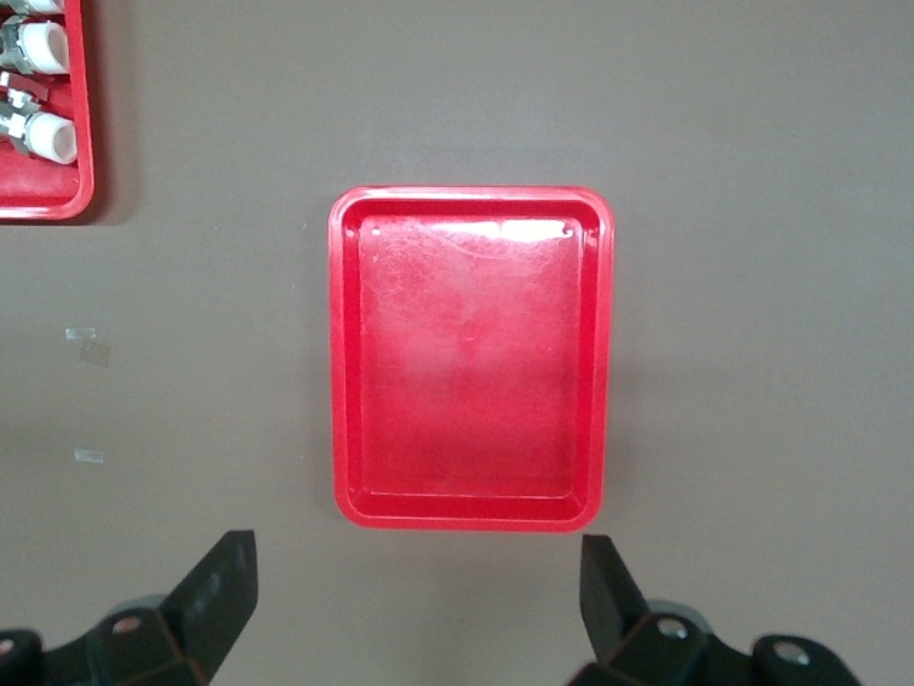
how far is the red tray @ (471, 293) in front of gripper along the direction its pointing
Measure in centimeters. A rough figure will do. 39 centimeters or so.
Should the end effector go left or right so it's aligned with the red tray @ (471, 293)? Right, that's it.
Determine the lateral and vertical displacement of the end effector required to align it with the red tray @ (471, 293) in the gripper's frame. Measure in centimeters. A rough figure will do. You'd move 3 centimeters right and 7 centimeters up.
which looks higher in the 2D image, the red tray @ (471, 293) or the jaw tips In the 2D image, the red tray @ (471, 293) appears higher than the jaw tips.
